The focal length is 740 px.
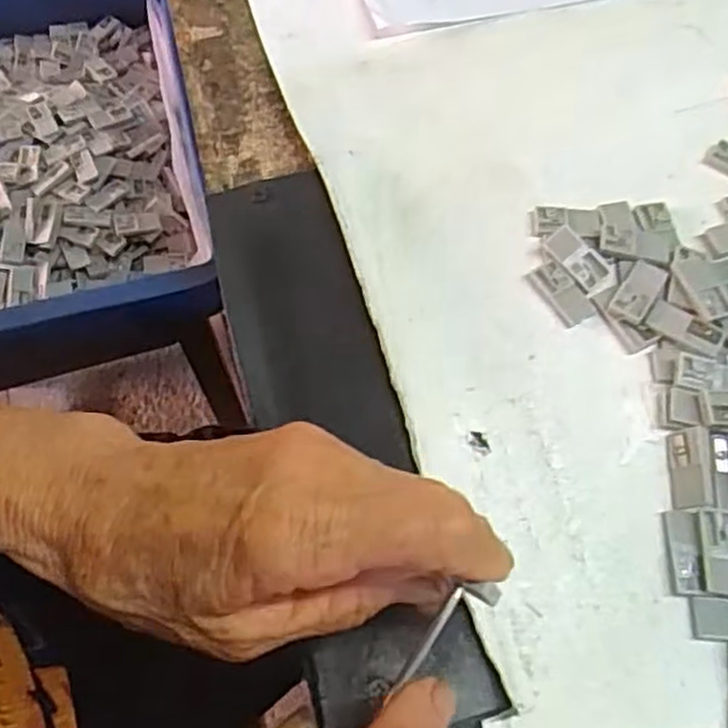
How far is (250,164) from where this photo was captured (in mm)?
329

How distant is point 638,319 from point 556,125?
0.10 meters

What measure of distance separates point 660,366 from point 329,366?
0.13 meters

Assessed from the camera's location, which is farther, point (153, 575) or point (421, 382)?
point (421, 382)

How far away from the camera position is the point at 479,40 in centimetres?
36.2

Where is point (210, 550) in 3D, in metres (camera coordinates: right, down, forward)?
(-0.036, 0.044, 0.178)

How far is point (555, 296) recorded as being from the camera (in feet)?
0.99

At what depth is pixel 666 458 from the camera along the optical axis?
0.911 feet

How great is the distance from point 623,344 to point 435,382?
0.254 ft

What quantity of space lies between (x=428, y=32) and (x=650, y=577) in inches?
10.36

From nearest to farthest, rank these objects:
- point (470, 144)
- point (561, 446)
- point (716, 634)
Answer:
point (716, 634), point (561, 446), point (470, 144)

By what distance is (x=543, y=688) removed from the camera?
0.25 m

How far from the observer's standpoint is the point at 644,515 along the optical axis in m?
0.27

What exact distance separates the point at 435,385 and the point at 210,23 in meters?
0.23

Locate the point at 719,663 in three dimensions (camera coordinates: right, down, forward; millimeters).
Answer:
(113, 94, 250)

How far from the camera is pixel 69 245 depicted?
0.46 meters

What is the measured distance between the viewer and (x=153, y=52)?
1.810 feet

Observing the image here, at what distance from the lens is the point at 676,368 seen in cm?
28.8

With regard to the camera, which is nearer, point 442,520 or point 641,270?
point 442,520

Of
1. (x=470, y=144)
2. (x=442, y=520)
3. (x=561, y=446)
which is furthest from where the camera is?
(x=470, y=144)

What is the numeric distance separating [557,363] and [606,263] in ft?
0.16

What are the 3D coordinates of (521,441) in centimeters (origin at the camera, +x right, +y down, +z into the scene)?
(5.8, 2.8, 28.0)

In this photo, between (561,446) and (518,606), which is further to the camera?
(561,446)
